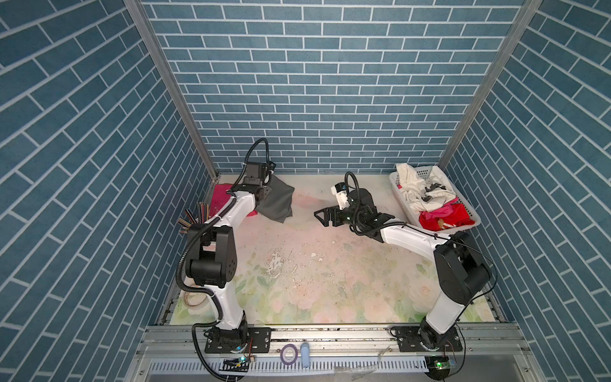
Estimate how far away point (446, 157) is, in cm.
116.4
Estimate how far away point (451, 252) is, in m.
0.48
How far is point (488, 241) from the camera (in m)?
0.91
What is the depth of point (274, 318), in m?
0.80
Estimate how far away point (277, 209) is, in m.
1.05
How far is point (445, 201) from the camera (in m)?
0.98
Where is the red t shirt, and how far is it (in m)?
(460, 217), 0.956 m
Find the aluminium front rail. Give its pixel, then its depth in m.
(364, 354), 0.732 m
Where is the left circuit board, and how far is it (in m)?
(242, 365), 0.735 m
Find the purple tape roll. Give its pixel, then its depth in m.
(288, 363), 0.714 m
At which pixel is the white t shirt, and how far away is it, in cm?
(430, 193), 102.0 cm
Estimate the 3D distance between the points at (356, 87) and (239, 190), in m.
0.60
